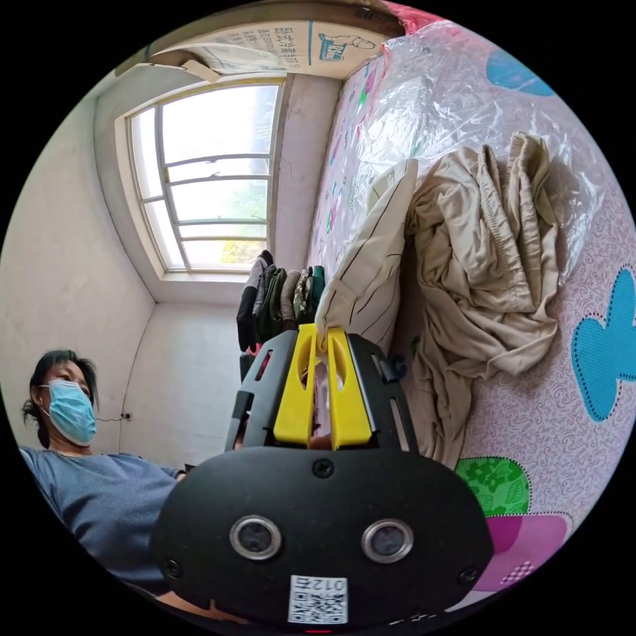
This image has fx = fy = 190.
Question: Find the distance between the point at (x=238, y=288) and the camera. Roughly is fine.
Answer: The depth is 320cm.

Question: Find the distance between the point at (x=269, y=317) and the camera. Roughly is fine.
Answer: The depth is 104cm.

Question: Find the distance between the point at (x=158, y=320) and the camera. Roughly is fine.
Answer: The depth is 302cm.

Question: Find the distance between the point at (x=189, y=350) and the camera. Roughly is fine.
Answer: The depth is 292cm.

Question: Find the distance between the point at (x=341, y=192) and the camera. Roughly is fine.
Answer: The depth is 93cm.

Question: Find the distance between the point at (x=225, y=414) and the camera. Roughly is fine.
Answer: The depth is 257cm.

